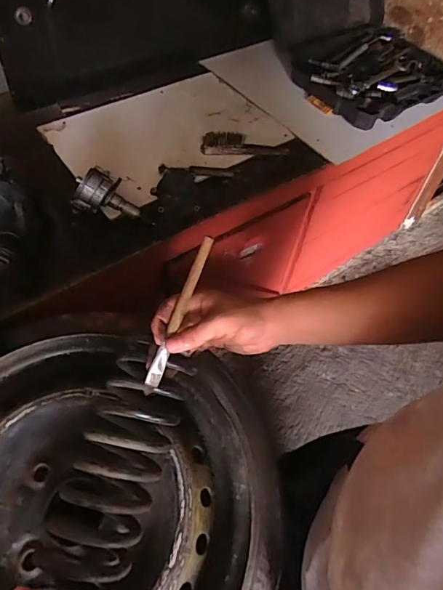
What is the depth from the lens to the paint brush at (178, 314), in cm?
44.2
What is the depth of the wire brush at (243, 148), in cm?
105.4
